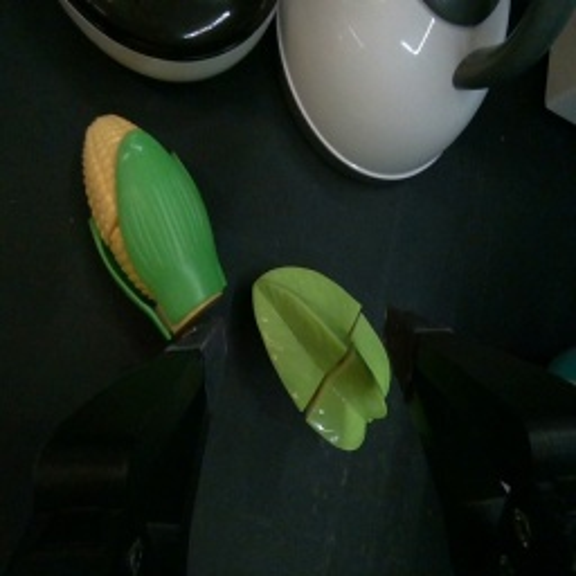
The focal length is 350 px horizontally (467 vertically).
Query: What depth does the camera see the surface at <316, 529> at (cm)? Answer in a sentence.
Result: The z-distance from the camera to the surface at <316, 529> is 18.9 cm.
Query: Tell me the distance between the surface at <172, 75> and the surface at <345, 365>. Answer in cm. Answer in a sentence.
Result: The actual distance between the surface at <172, 75> and the surface at <345, 365> is close to 12.5 cm.
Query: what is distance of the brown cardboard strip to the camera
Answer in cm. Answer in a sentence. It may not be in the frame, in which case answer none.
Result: none
Query: Find the depth of the white kettle at <408, 82>. Answer in cm. Answer in a sentence. It may not be in the frame, in which case answer none.
Result: The z-distance from the camera to the white kettle at <408, 82> is 15.5 cm.
Query: Where in the image can you see the corn cob? It may not be in the frame, in which case answer none.
Result: <154, 219>
Query: I want to know how far the starfruit is from the camera. Answer in cm. Answer in a sentence. It may not be in the frame, in which case answer none.
Result: In this image, the depth of the starfruit is roughly 16.1 cm.
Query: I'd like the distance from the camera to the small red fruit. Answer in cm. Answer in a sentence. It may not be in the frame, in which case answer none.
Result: none
